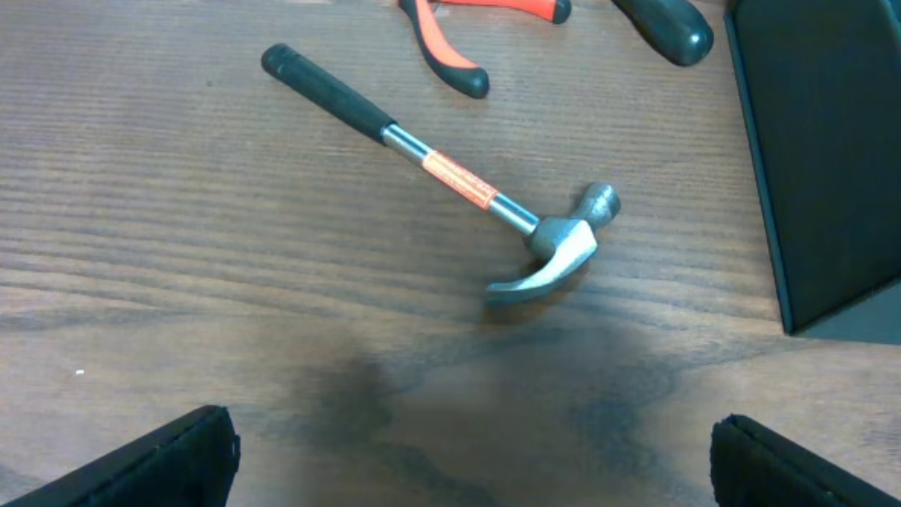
[request] quick one: gripper goes right, does it move toward the hammer at (559, 238)?
[reply] Yes
[request] To bring the hammer at (559, 238) to the handle at (285, 64), should the robot move it toward the left or the right side of the image?
[reply] Left
[request] Down or up in the picture: which way must the handle at (285, 64) go to end up at the hammer at (559, 238)?
[reply] Down
